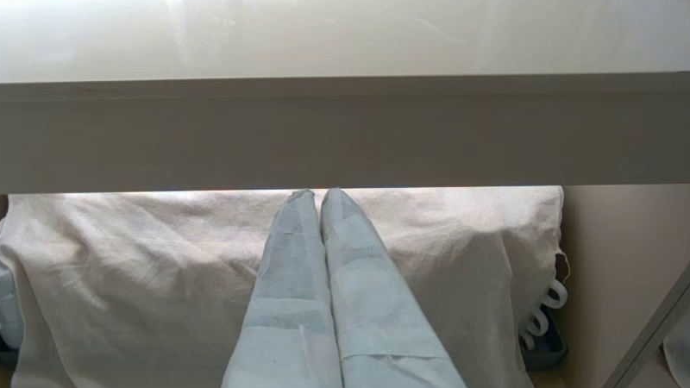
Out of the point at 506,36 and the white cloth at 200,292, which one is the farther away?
the white cloth at 200,292

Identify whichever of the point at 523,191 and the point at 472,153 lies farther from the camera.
the point at 523,191

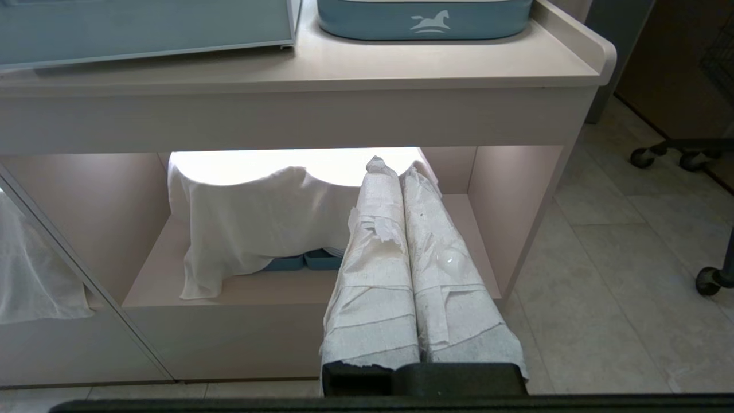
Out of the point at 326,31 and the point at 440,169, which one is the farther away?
the point at 440,169

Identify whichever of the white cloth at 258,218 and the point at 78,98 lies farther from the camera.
the white cloth at 258,218

